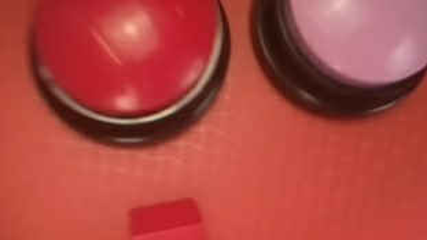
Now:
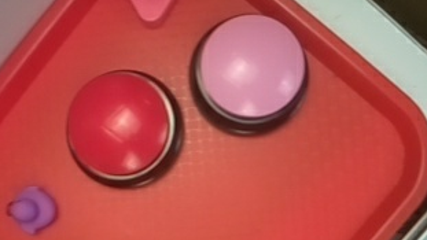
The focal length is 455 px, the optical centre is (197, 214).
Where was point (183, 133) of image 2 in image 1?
[222, 80]
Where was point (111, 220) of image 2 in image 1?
[65, 188]
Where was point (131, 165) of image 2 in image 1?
[124, 104]
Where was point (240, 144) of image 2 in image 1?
[306, 124]
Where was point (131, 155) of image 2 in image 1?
[128, 89]
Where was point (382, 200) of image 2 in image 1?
out of view
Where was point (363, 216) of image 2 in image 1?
out of view
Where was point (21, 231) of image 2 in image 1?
out of view
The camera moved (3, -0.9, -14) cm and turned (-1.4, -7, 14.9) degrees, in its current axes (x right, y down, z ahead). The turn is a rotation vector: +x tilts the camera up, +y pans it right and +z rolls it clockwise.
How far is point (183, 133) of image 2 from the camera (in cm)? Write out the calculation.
In image 1: (222, 80)
Lens distortion: small
Corrected for the turn = (222, 80) rotated by (1.4, 7, -14.9) degrees = (241, 57)
Shift in y = 57 - 133 = -76 px
Pixels from centre = 57 - 214 = -157 px
Depth = (focal length * move down - pixels from centre * move ahead) / shift = (455 * (-0.9) - (-157) * (-14)) / (-76) = (-409.5 - 2198) / (-76) = -2607.5 / (-76) = 34.3 cm
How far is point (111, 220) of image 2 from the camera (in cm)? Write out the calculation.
In image 1: (65, 188)
Lens distortion: small
Corrected for the turn = (65, 188) rotated by (1.4, 7, -14.9) degrees = (119, 205)
Shift in y = 205 - 220 = -15 px
Pixels from centre = 205 - 214 = -9 px
Depth = (focal length * move down - pixels from centre * move ahead) / shift = (455 * (-0.9) - (-9) * (-14)) / (-15) = (-409.5 - 126) / (-15) = -535.5 / (-15) = 35.7 cm
